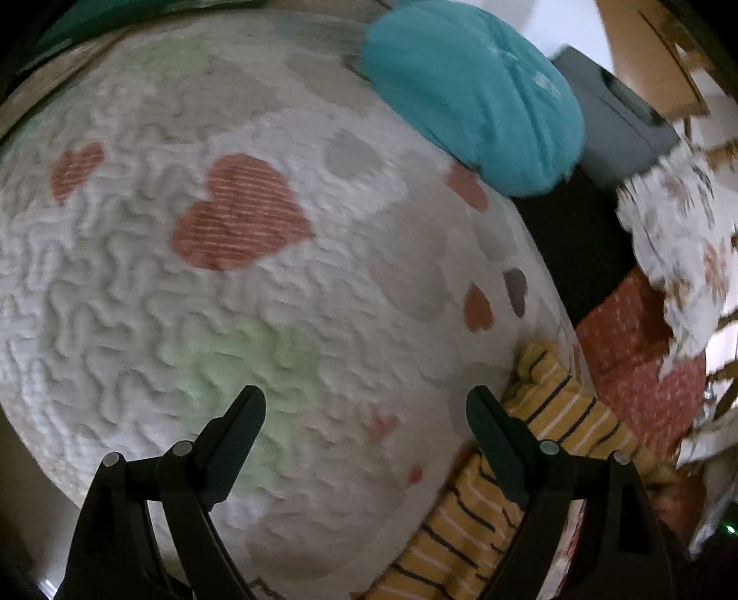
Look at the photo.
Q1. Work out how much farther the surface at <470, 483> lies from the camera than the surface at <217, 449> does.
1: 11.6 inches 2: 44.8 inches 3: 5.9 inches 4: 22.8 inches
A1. 3: 5.9 inches

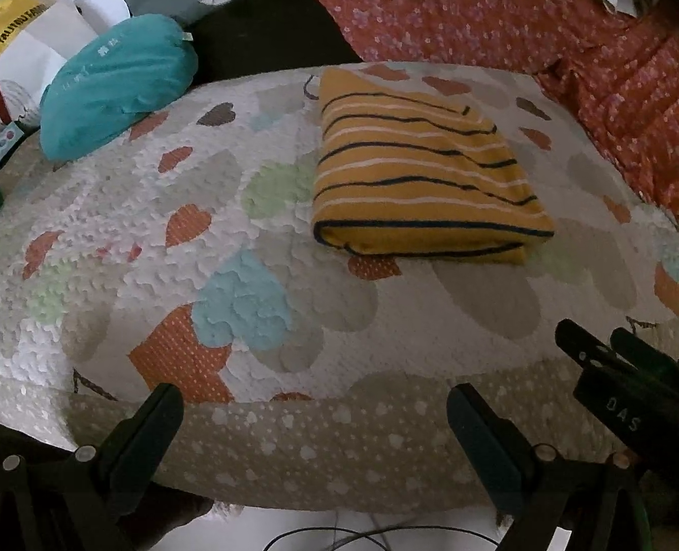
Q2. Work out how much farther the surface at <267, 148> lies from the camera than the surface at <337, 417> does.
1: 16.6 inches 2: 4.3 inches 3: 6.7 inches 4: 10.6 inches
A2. 3: 6.7 inches

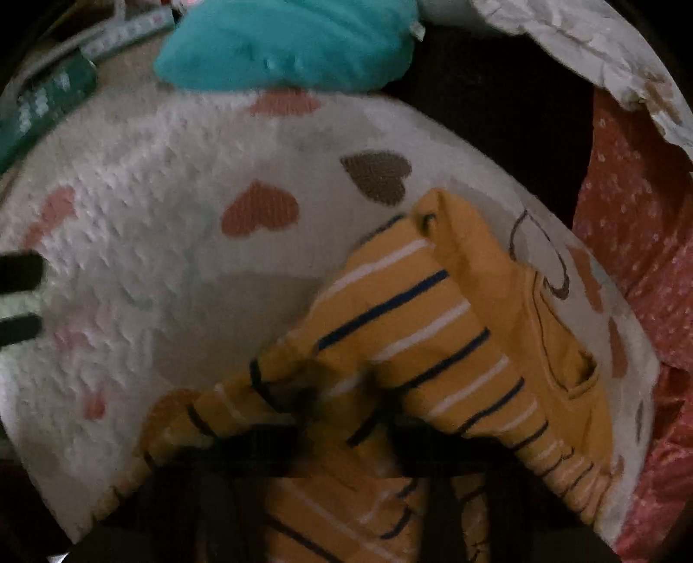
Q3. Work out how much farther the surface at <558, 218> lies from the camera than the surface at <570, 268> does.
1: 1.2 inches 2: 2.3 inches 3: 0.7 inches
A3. 2: 2.3 inches

